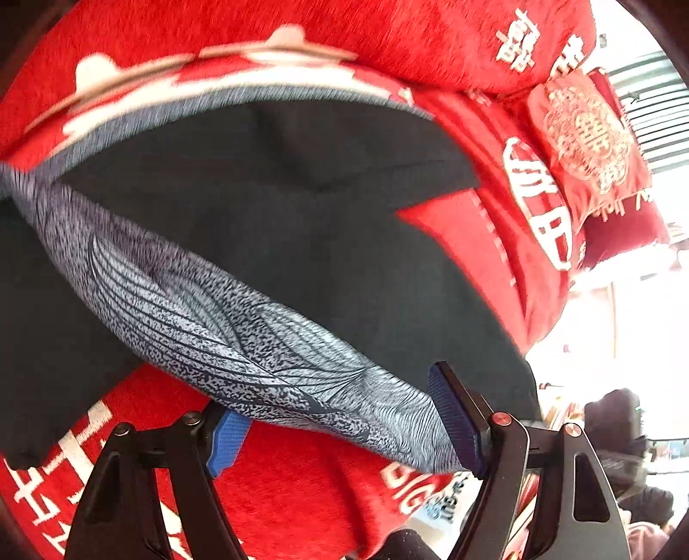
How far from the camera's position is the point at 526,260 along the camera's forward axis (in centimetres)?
33.0

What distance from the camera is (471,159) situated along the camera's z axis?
1.063 feet

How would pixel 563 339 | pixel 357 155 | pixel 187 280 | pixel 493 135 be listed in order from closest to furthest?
pixel 187 280
pixel 357 155
pixel 493 135
pixel 563 339

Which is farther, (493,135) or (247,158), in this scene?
(493,135)

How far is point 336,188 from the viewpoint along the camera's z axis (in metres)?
0.184

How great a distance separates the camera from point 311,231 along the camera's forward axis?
0.170m

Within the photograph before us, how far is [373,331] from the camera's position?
172 mm

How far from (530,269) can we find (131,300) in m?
0.449

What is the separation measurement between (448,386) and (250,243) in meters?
0.132

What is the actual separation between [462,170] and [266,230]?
267 millimetres

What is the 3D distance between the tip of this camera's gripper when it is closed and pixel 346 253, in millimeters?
77

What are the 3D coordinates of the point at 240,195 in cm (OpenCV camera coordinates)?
(-6.9, -6.3, 15.4)

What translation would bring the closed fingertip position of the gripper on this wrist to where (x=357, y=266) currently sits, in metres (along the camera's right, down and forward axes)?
(0.008, -0.053, 0.046)

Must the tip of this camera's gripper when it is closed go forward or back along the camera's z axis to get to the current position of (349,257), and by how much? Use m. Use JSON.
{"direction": "forward", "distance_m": 0.046}

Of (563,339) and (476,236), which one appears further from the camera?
(563,339)

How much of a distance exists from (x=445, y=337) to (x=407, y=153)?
0.583 feet

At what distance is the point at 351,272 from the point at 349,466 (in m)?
0.134

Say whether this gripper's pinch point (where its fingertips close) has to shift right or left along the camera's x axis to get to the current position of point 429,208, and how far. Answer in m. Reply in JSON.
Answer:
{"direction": "right", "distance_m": 0.078}

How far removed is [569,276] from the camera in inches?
15.65

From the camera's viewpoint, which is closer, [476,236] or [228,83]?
[228,83]

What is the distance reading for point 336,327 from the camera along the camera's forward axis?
16.2 cm

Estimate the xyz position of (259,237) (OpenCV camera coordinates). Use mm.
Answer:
(-54, -34, 155)

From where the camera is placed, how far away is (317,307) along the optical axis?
6.32 inches

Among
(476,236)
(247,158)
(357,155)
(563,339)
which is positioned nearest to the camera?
(247,158)

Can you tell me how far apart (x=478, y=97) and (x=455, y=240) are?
42.5 centimetres

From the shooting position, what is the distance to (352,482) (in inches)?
6.07

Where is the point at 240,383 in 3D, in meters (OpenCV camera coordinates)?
(-0.039, 0.033, 0.088)
